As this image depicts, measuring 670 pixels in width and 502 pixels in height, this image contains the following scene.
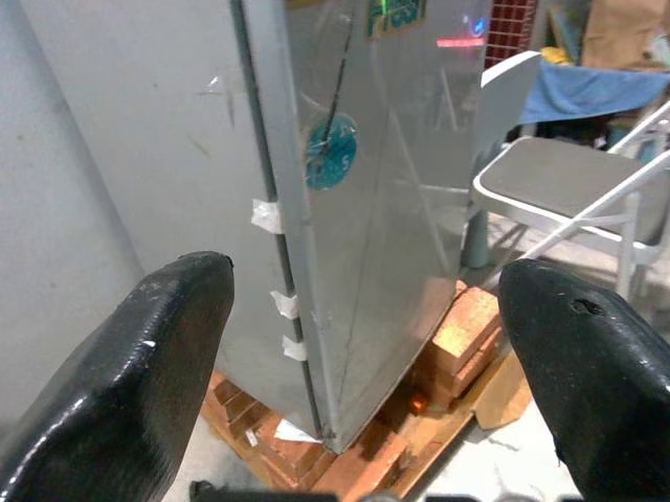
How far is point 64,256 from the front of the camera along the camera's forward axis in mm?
713

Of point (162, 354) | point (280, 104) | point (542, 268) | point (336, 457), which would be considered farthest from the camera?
point (336, 457)

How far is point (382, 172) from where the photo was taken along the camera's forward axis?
0.468m

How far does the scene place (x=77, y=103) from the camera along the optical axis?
55.4 cm

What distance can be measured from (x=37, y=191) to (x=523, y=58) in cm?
94.7

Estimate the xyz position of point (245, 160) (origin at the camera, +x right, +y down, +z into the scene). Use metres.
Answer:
(-0.083, -0.083, 0.385)

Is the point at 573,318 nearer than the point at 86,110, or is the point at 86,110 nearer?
the point at 573,318

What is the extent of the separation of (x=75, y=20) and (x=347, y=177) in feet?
1.093

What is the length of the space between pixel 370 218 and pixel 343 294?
0.092 metres

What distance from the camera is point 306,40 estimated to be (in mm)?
321

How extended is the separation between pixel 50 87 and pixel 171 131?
12.79 inches

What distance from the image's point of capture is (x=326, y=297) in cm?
46.1

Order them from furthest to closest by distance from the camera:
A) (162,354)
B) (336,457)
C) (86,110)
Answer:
1. (336,457)
2. (86,110)
3. (162,354)

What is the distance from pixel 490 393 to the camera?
870mm

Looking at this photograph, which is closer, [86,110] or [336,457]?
[86,110]

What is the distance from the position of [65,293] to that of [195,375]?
79.5cm

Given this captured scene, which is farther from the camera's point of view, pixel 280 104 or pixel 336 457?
pixel 336 457

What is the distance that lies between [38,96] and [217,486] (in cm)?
73.9

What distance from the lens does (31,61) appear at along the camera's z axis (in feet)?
1.937

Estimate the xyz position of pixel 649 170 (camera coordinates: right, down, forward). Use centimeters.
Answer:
(49.3, -12.9, 67.0)

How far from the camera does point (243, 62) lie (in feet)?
1.060

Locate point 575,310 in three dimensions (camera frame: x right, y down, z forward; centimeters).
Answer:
(4.2, 1.0, 7.4)

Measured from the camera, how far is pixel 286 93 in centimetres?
32.5
